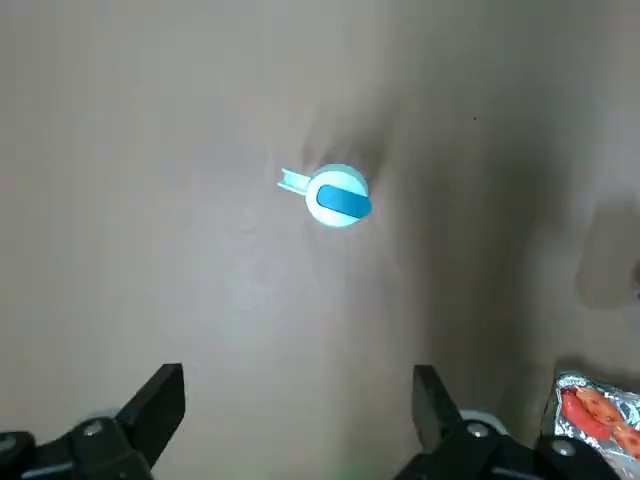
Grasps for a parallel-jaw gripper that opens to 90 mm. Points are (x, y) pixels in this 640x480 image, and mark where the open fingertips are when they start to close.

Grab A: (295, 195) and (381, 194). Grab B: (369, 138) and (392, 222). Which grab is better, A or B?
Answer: A

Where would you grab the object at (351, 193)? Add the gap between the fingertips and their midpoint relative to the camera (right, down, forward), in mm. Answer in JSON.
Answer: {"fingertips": [[297, 194], [378, 193]], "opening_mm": 83, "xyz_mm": [17, -53, 399]}

